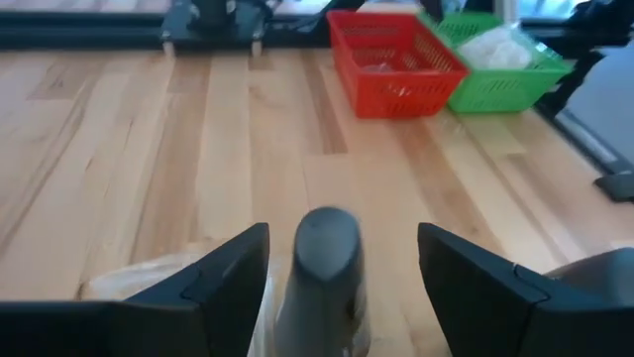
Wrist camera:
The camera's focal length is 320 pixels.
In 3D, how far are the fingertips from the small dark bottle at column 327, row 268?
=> 2.1 cm from the fingertips.
